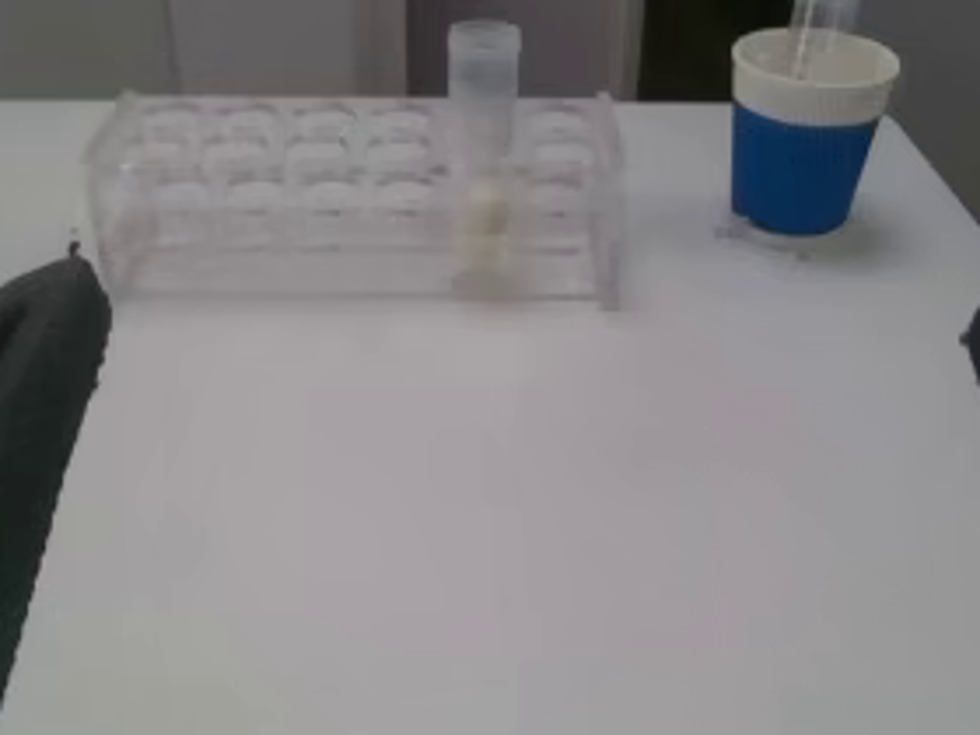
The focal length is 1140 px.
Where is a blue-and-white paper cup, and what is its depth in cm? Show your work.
Pixel: (806, 120)
Opposite edges: (815, 50), (815, 236)
Apparent span = 236 - 50 = 186 px
Actual span ~ 8.9 cm
Depth = focal length * actual span / apparent span = 1140 * 8.9 / 186 = 54.5 cm
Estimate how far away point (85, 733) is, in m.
0.333
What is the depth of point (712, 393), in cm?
46.6
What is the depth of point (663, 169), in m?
0.639
